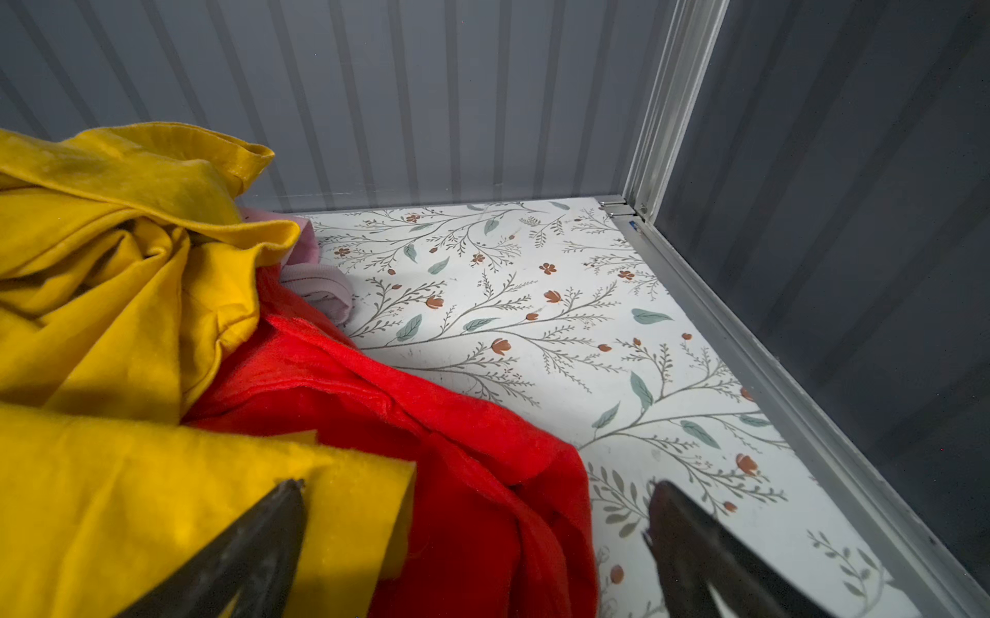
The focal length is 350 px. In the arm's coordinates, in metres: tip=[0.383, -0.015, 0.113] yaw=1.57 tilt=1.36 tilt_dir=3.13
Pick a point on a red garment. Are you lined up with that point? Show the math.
Red garment: pixel (500, 537)
Where the gripper would land if lowered vertically: (474, 558)
Offset right in the image: about 0.010 m
Offset up in the image: about 0.008 m
Image right, in the arm's axes = (cos(yaw), sin(yaw)) = (cos(1.57), sin(1.57)) = (0.001, 1.000)
Image up, in the arm's axes = (-sin(yaw), cos(yaw)) = (-1.000, 0.001)
Move = offset right * image right + offset up * image up = 0.010 * (0.001, 1.000) + 0.008 * (-1.000, 0.001) = (-0.008, 0.010) m
Goal = tip + move = (0.383, -0.015) + (-0.008, 0.010) = (0.375, -0.005) m
Distance to move = sqrt((-0.008)^2 + 0.010^2) = 0.013 m
Lined up (within 0.02 m)? 0.013 < 0.02, so yes
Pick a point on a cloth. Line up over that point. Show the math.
Cloth: pixel (115, 509)
Where the gripper would land if lowered vertically: (474, 558)
Offset right in the image: about -0.090 m
Offset up in the image: about -0.004 m
Image right, in the arm's axes = (cos(yaw), sin(yaw)) = (cos(1.57), sin(1.57)) = (0.001, 1.000)
Image up, in the arm's axes = (-sin(yaw), cos(yaw)) = (-1.000, 0.001)
Move = offset right * image right + offset up * image up = -0.090 * (0.001, 1.000) + (-0.004) * (-1.000, 0.001) = (0.004, -0.090) m
Goal = tip + move = (0.383, -0.015) + (0.004, -0.090) = (0.387, -0.105) m
Distance to move = sqrt(0.004^2 + (-0.090)^2) = 0.090 m
Already lined up (within 0.02 m)? 0.090 >= 0.02, so no
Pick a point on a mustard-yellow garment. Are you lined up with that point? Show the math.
Mustard-yellow garment: pixel (132, 254)
Where the gripper would land if lowered vertically: (474, 558)
Offset right in the image: about -0.147 m
Offset up in the image: about 0.088 m
Image right, in the arm's axes = (cos(yaw), sin(yaw)) = (cos(1.57), sin(1.57)) = (0.001, 1.000)
Image up, in the arm's axes = (-sin(yaw), cos(yaw)) = (-1.000, 0.001)
Move = offset right * image right + offset up * image up = -0.147 * (0.001, 1.000) + 0.088 * (-1.000, 0.001) = (-0.088, -0.147) m
Goal = tip + move = (0.383, -0.015) + (-0.088, -0.147) = (0.295, -0.162) m
Distance to move = sqrt((-0.088)^2 + (-0.147)^2) = 0.171 m
Lined up (within 0.02 m)? 0.171 >= 0.02, so no
